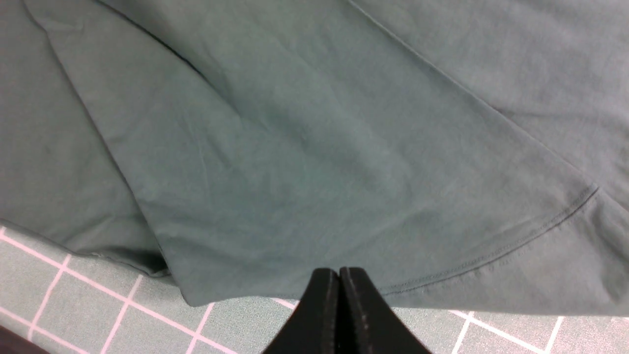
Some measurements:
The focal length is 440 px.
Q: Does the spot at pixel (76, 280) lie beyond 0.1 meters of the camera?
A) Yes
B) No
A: A
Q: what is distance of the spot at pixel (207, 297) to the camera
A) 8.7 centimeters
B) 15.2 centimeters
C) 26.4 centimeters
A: C
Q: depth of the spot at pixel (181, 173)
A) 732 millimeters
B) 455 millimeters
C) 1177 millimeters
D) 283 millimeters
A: D
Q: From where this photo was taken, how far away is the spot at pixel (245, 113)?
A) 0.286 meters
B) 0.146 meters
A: A
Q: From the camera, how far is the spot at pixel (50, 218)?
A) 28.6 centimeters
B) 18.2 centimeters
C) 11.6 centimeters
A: A
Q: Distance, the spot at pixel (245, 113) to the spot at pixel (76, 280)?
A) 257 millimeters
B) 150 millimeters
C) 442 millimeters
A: B
